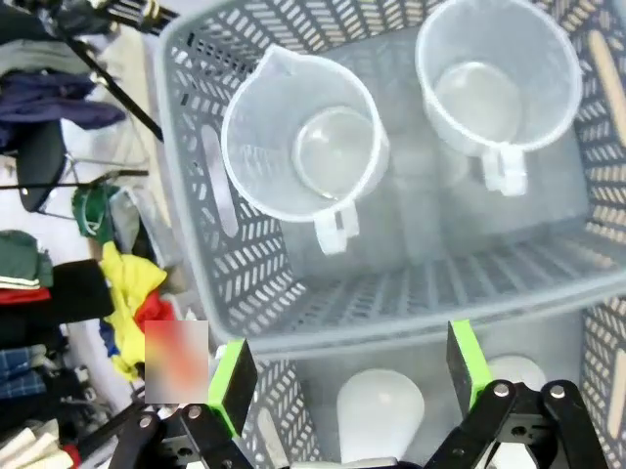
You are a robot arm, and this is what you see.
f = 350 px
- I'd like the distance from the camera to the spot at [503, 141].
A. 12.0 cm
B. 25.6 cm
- B. 25.6 cm
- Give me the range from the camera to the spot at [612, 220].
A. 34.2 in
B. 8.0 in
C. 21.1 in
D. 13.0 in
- B. 8.0 in
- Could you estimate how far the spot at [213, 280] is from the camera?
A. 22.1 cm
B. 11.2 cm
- A. 22.1 cm
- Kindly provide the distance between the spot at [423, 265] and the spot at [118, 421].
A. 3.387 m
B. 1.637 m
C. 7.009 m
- B. 1.637 m
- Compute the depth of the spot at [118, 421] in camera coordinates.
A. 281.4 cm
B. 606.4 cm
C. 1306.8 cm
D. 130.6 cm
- D. 130.6 cm
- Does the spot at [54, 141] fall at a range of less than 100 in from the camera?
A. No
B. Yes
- B. Yes
